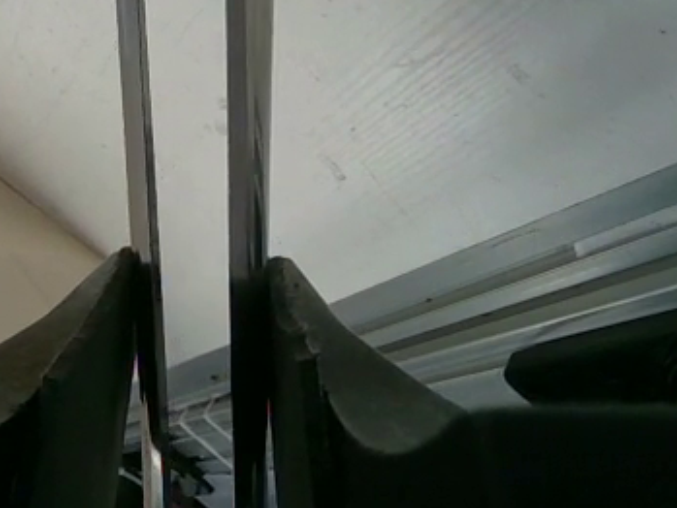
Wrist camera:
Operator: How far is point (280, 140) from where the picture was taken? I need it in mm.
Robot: about 309 mm
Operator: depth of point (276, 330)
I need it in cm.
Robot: about 10.8 cm
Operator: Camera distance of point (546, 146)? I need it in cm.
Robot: about 25.4 cm
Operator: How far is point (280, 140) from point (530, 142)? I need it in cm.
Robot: about 10.2 cm
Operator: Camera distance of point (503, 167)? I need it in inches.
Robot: about 10.6 in
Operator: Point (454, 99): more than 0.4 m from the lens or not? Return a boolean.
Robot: false
